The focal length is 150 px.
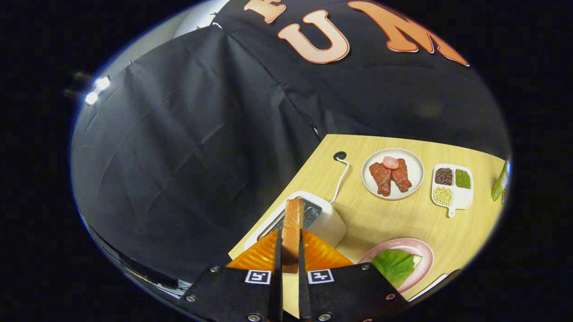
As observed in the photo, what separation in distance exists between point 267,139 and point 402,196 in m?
0.913

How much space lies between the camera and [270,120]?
101.9 cm

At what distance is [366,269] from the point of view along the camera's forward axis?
0.053 m

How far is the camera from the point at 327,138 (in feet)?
2.579

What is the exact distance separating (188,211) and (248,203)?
0.414 metres

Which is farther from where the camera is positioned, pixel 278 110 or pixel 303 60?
pixel 278 110

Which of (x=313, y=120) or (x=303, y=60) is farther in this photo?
(x=313, y=120)

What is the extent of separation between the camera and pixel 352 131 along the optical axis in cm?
94.5

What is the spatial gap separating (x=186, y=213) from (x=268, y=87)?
1.076m

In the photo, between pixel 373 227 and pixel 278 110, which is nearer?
pixel 373 227

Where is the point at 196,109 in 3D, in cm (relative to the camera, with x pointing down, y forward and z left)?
(-35.4, 73.6, 53.2)

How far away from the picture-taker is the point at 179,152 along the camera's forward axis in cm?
69.7

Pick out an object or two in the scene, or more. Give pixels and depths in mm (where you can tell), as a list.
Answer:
- green leaf (395, 266)
- wooden table (387, 218): 316 mm
- white plate (413, 179): 340 mm
- green bottle (499, 182)
- pink plate (424, 252)
- white toaster (330, 222): 259 mm

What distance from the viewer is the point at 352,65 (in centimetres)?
51.3

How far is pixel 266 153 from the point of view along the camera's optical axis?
3.517 ft

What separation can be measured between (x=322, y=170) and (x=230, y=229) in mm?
757

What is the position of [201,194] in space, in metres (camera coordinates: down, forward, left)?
(0.220, 0.775, 0.501)

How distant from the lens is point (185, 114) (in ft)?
2.296
